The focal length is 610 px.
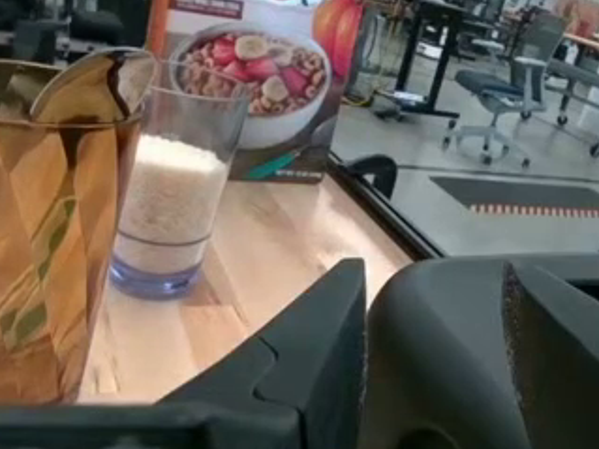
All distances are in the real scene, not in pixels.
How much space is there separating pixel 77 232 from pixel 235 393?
22.1cm

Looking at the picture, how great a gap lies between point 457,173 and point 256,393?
4218 millimetres

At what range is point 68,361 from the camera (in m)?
0.301

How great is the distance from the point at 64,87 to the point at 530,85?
4.608 m

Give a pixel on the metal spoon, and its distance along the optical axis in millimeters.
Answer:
[91,81], 266 millimeters

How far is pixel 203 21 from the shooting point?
0.559 meters

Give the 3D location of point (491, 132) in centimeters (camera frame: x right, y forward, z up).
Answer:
(166.6, 503.9, 79.7)

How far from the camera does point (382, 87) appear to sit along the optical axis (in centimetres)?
543.6

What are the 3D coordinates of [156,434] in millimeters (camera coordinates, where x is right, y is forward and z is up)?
(-8, 36, -12)

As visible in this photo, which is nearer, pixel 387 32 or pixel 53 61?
pixel 53 61

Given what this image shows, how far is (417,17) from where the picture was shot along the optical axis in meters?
4.887

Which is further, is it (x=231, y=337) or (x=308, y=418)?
(x=231, y=337)

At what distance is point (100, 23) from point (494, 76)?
4747 millimetres

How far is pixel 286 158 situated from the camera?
662mm

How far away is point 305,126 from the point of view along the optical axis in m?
0.650

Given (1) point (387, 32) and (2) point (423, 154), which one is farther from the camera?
(1) point (387, 32)

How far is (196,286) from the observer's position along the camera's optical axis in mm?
451

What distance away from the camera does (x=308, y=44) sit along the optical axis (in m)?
0.606
